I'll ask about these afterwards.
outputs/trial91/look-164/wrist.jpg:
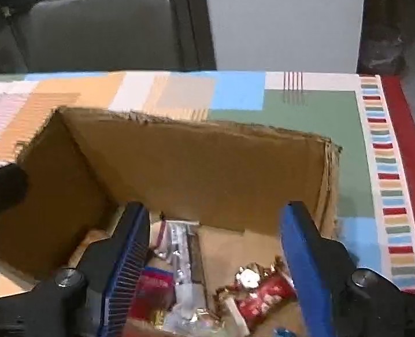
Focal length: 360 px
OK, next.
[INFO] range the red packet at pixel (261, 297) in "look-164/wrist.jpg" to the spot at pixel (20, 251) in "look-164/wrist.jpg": 0.209m.
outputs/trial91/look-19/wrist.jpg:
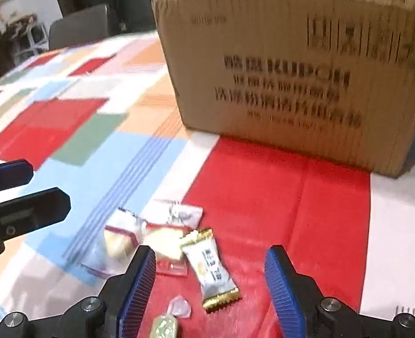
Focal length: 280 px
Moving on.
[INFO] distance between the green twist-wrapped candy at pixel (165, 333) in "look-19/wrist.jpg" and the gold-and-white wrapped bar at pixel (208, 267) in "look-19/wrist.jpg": 0.054m.
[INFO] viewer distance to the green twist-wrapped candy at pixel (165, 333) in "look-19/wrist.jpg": 0.149m.
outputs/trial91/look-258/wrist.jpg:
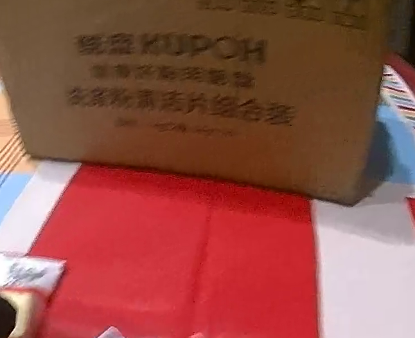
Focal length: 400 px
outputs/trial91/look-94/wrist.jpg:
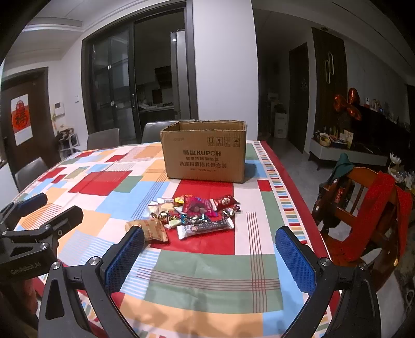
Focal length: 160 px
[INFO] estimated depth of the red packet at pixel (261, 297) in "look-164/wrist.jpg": 0.298m.
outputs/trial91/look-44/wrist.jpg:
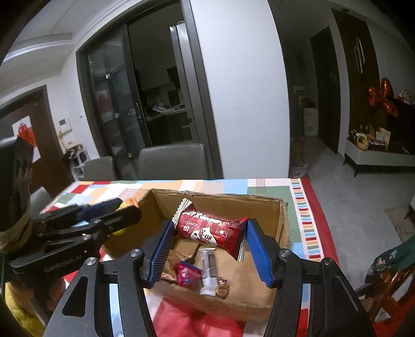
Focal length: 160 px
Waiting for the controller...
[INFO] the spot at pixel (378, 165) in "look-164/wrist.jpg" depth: 0.395m.
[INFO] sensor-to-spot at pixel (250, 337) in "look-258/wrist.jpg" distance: 0.164m.
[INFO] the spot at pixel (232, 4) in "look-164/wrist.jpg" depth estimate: 1.235m.
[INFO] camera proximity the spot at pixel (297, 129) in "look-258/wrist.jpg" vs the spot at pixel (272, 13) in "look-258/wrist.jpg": The spot at pixel (272, 13) in "look-258/wrist.jpg".
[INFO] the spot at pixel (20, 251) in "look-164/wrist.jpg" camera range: 0.268m.
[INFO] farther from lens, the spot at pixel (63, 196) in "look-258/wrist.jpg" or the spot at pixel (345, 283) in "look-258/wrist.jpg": The spot at pixel (63, 196) in "look-258/wrist.jpg".
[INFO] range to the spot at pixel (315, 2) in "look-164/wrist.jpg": 1.162m.
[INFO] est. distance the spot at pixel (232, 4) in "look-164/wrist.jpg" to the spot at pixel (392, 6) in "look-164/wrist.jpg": 1.600m.
